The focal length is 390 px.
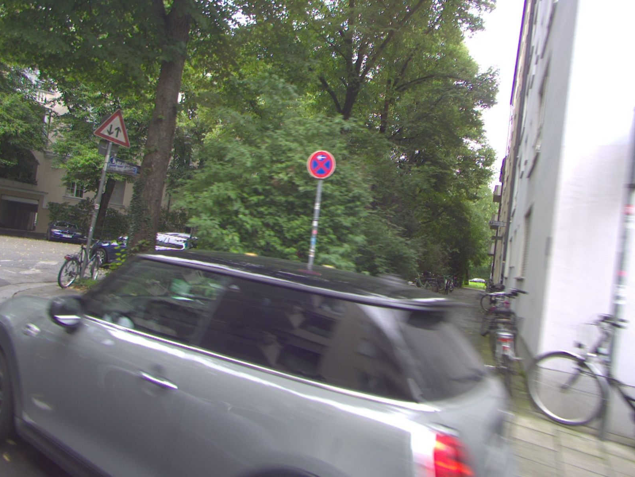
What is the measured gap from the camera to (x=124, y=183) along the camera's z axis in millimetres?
36009

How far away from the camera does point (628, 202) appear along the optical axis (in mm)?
3945

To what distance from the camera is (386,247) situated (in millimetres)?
11457

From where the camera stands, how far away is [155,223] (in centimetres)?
918

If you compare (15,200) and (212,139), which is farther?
(15,200)

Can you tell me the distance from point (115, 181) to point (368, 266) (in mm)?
26324

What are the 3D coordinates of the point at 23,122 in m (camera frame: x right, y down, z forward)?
(-17.62, -6.67, 23.80)

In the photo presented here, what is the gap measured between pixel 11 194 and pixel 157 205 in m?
30.7

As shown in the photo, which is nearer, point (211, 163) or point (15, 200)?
point (211, 163)

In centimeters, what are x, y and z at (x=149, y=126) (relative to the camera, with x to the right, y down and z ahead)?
(-389, -248, 916)

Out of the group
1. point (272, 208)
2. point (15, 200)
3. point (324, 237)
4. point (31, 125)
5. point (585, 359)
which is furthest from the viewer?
point (15, 200)

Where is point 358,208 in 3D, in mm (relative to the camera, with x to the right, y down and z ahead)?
(778, -554, 7501)

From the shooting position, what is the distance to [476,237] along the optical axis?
4338cm

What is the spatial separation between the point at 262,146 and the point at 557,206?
4829mm

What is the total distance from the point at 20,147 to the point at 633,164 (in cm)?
2904

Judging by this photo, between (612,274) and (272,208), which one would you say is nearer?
(612,274)

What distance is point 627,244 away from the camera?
3.78m

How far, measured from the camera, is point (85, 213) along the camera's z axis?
28939mm

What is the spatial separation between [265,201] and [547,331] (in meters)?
4.50

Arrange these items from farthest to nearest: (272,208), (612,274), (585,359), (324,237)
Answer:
(272,208)
(324,237)
(612,274)
(585,359)

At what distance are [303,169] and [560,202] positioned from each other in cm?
381

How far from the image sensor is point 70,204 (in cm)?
3374

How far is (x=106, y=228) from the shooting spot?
97.1ft
